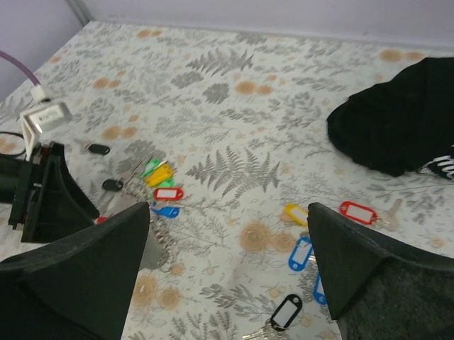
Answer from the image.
Question: Turning the camera which way, right or left, would succeed in moving the black-tagged key at (111,184) toward the centre of the frame?
Answer: Left.

Question: If the black-tagged key at (111,184) were in the middle of the frame, which direction, right or left, would the camera turn to put the separate black tag at (287,311) there instead?
Answer: Right.

